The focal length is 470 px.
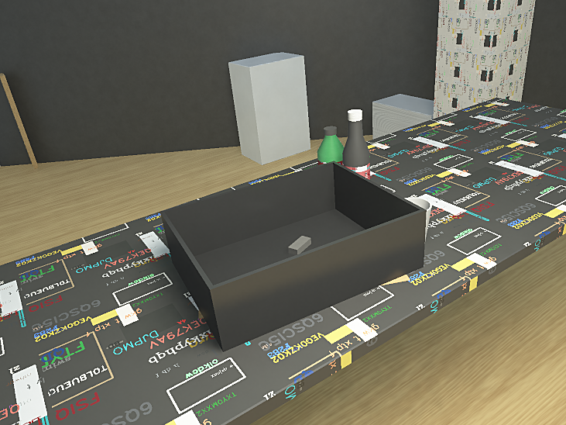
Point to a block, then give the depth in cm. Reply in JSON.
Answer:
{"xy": [300, 245], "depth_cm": 95.1}

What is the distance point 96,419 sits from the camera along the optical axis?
25.21 inches

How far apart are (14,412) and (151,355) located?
0.643 feet

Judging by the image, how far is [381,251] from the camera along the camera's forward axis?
0.805 m

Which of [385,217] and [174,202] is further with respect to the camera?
[174,202]

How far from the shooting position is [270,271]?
711mm

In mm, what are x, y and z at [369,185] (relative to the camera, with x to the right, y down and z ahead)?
(174, -54, 944)

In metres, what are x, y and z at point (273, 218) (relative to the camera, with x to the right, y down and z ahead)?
(-0.021, 0.013, 1.036)

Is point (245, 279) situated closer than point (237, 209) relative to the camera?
Yes

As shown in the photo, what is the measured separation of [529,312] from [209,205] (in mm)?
1382

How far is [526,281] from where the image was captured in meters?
1.905

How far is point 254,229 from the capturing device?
1023 mm

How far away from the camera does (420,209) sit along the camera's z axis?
0.823m

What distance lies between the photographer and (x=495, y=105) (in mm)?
1706

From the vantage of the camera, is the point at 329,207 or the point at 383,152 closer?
the point at 329,207

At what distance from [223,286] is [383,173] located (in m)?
0.719

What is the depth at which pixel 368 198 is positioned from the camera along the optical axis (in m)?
0.960

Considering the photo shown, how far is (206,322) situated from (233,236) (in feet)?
0.827
